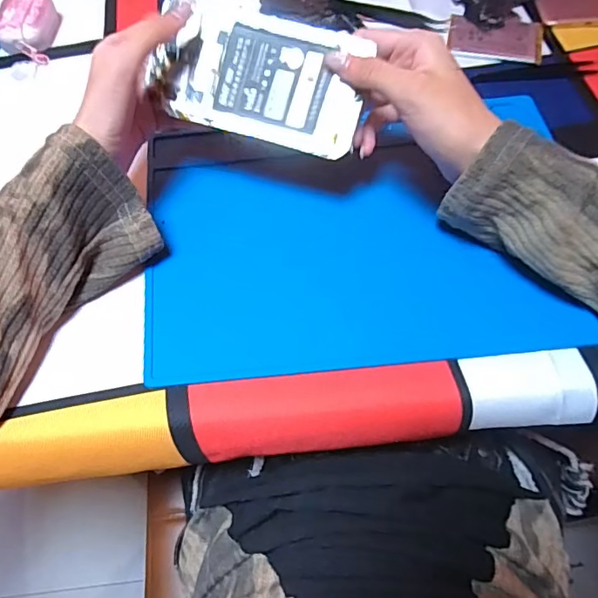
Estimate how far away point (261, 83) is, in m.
0.32
